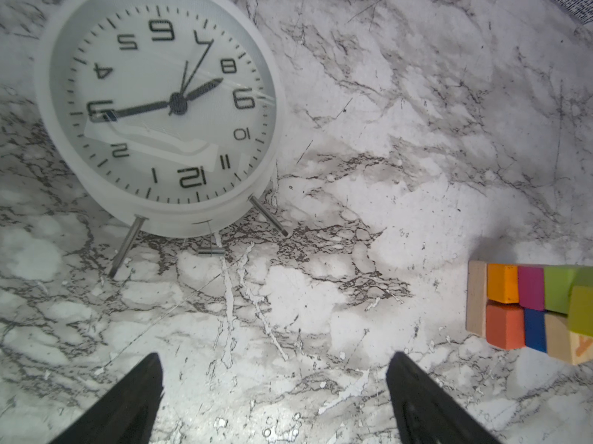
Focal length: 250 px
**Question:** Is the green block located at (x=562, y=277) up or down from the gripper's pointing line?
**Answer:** Down.

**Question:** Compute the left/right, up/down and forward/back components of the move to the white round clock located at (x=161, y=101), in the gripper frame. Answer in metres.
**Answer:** Left: 0.050 metres, then up: 0.083 metres, then forward: 0.067 metres.

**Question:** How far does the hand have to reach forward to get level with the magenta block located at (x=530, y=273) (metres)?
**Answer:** Approximately 0.097 metres.

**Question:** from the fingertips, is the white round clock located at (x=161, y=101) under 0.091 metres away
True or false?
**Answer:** False.

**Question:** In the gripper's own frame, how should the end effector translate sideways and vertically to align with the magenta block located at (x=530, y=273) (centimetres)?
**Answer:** Right: 20.2 centimetres, then down: 3.3 centimetres.

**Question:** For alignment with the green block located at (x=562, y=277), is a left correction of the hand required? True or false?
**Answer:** False.

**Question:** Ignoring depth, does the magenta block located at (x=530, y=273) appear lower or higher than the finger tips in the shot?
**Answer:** Higher.

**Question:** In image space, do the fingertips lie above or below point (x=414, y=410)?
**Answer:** Above.

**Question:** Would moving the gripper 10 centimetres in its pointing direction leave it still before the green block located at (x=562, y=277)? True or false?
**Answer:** False.

